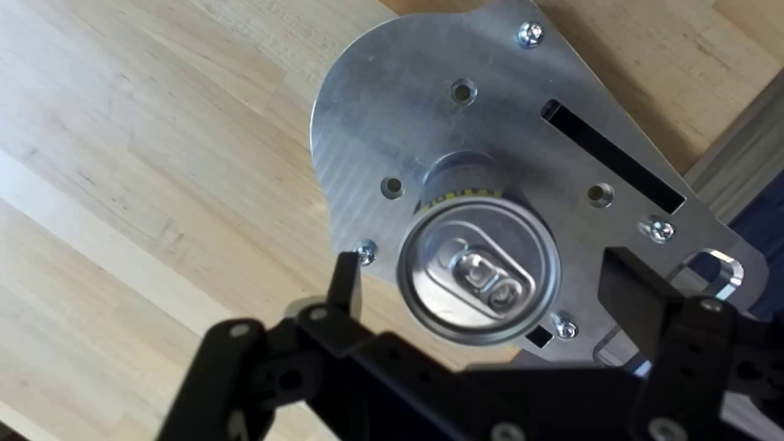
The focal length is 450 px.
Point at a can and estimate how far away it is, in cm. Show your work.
Position in the image: (478, 256)
Opposite edges: (407, 305), (532, 208)
Size in pixels = sqrt((532 - 407)^2 + (305 - 208)^2) = 158 px
Real size: about 6.7 cm
Depth = focal length * real size / size in pixels = 450 * 6.7 / 158 = 19.1 cm
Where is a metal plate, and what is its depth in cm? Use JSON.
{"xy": [390, 123], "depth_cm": 26.3}
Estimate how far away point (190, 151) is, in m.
0.312
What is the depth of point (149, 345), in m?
0.349
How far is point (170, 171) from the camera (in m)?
0.317
